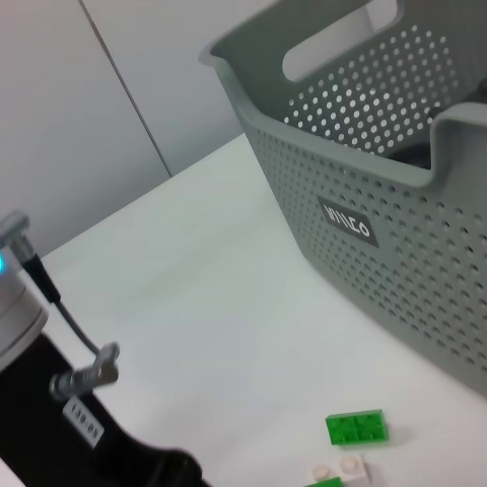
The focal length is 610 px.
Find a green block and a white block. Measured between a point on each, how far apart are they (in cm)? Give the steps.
Green block: pixel (355, 427), depth: about 35.8 cm
White block: pixel (339, 469), depth: about 34.2 cm
Gap in the image plane: about 2.3 cm
Depth gap = 35.8 - 34.2 = 1.6 cm
Distance = sqrt(gap in the image plane^2 + depth gap^2) = sqrt(2.3^2 + 1.6^2) = 2.8 cm
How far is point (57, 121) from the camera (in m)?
0.796
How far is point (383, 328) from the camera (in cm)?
42.2
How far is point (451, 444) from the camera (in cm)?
33.1
